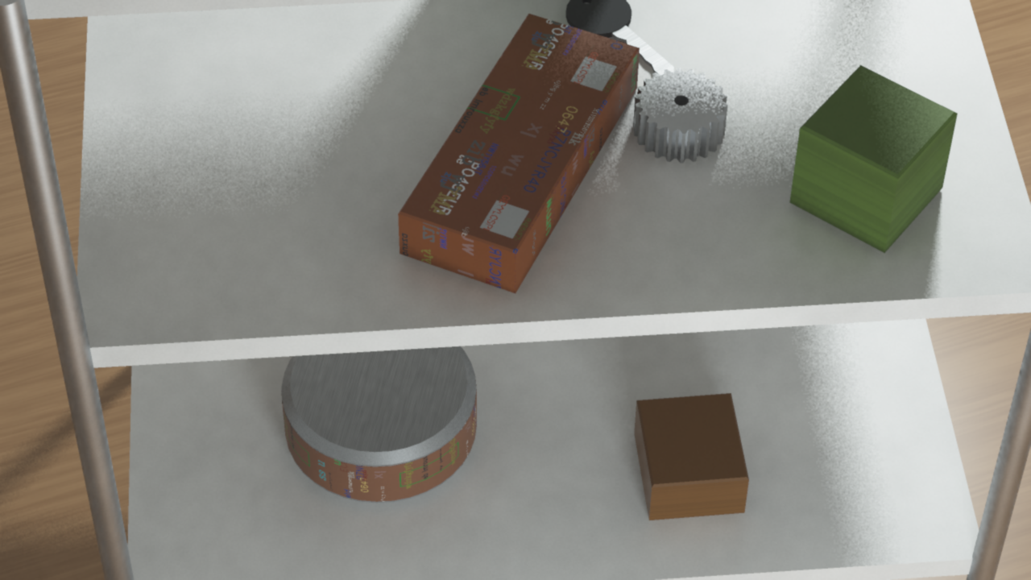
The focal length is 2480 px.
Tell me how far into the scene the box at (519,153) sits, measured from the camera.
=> Approx. 94.4 centimetres.
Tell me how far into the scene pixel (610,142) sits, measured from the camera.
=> Approx. 98.2 centimetres.
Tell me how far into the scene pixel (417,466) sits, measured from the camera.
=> Approx. 106.3 centimetres.
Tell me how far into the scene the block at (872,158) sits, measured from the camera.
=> Approx. 91.8 centimetres.
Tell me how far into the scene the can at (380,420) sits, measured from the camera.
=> Approx. 106.7 centimetres.
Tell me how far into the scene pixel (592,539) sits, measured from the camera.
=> Approx. 107.0 centimetres.
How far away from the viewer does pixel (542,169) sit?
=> Approx. 93.9 centimetres.
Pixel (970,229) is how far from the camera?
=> Approx. 95.3 centimetres.
